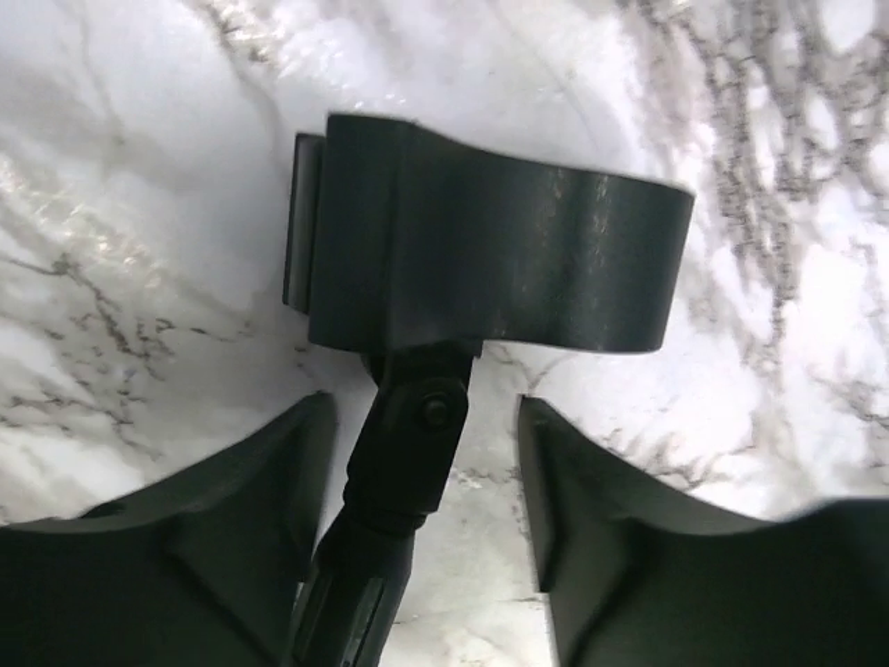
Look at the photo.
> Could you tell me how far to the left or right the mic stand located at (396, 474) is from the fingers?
The off-center distance of the mic stand located at (396, 474) from the gripper centerline is 5 mm to the left.
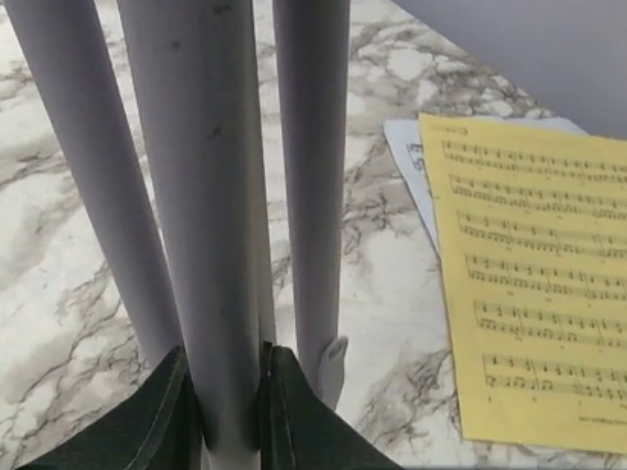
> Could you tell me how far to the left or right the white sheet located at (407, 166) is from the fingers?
The off-center distance of the white sheet located at (407, 166) from the gripper centerline is 128 mm to the right.
